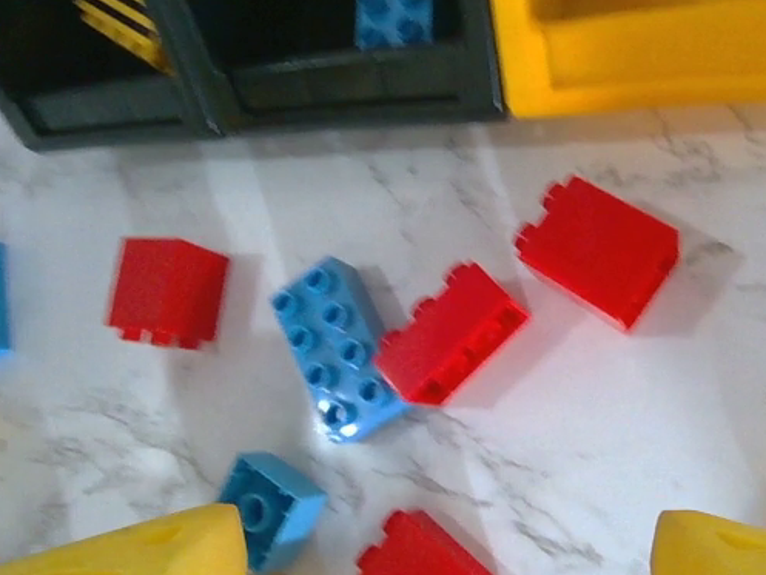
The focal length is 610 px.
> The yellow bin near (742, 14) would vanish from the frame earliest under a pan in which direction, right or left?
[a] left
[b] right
a
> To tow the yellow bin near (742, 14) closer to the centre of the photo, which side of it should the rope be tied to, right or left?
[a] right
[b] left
b
